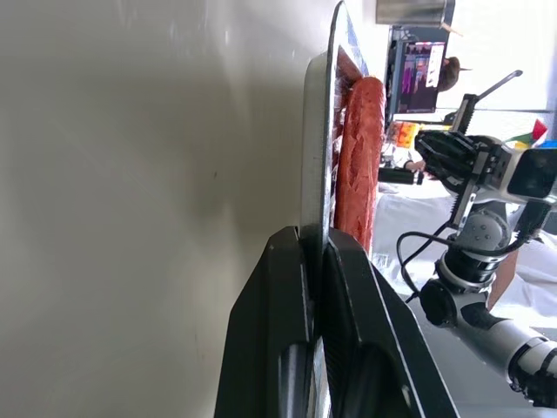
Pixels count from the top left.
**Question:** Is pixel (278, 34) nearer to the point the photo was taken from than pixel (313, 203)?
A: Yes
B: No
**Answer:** B

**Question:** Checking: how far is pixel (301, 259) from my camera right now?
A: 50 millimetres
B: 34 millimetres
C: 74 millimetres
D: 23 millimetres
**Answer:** C

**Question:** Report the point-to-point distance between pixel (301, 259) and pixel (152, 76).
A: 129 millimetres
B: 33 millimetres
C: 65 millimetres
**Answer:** C

